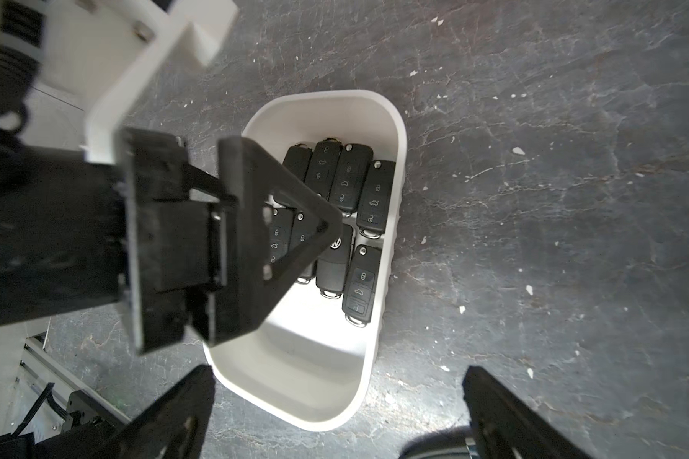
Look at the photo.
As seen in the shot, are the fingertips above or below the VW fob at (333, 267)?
Below.
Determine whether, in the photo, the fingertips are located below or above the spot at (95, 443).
Above.
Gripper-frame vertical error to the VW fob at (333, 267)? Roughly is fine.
2 in down.
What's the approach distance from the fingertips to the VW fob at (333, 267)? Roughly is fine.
Approx. 6 in.
